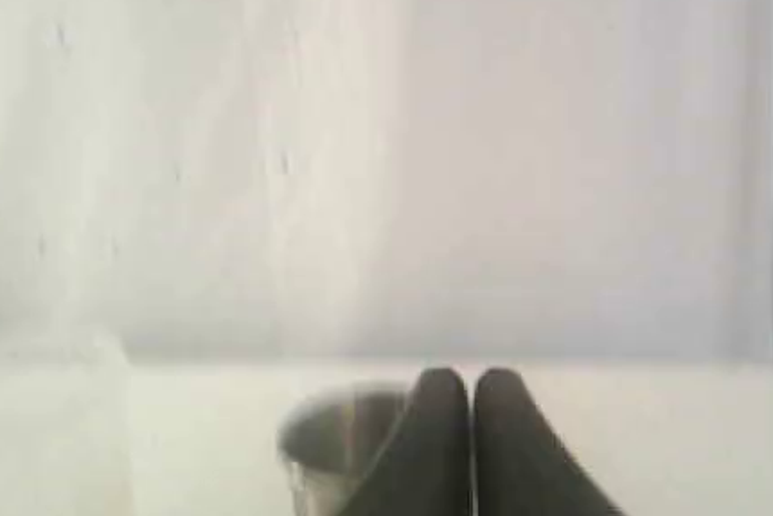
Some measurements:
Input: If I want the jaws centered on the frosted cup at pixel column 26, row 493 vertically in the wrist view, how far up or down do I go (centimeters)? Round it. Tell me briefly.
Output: Should be 19 centimetres down.
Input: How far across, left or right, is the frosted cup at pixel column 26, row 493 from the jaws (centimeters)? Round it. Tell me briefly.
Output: 20 centimetres to the left.
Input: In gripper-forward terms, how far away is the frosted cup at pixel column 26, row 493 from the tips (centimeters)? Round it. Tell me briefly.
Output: Around 25 centimetres forward.
